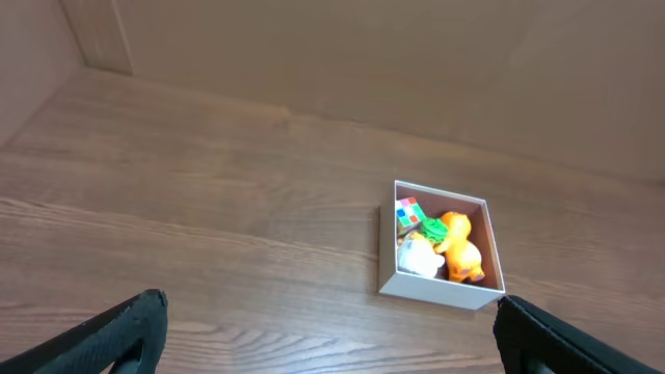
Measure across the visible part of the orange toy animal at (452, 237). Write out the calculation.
Real size ≈ 13.0 cm
Edges: (445, 214), (466, 278)
Apparent size = sqrt((466 - 445)^2 + (278 - 214)^2) = 67 px
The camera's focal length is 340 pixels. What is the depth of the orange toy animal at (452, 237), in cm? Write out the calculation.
Depth = focal length * real size / apparent size = 340 * 13.0 / 67 = 66.0 cm
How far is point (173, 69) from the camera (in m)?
0.78
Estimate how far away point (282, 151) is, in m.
0.75
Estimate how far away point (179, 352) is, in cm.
48.3
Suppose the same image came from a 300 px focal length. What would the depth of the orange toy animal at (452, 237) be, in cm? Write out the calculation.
Depth = focal length * real size / apparent size = 300 * 13.0 / 67 = 58.2 cm
